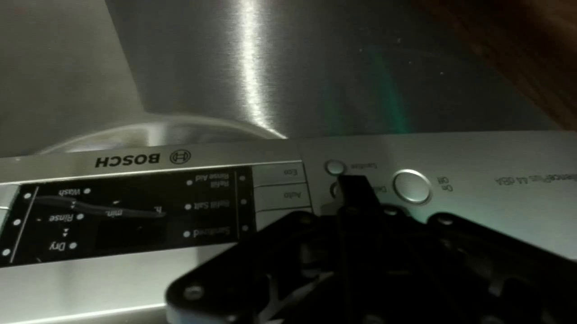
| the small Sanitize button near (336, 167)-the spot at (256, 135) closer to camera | The small Sanitize button near (336, 167) |
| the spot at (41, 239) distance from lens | 15.6 cm |
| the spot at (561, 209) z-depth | 18.9 cm |
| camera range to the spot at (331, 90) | 27.4 cm |
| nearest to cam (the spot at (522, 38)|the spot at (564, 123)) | The spot at (564, 123) |
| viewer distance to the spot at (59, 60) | 29.4 cm |
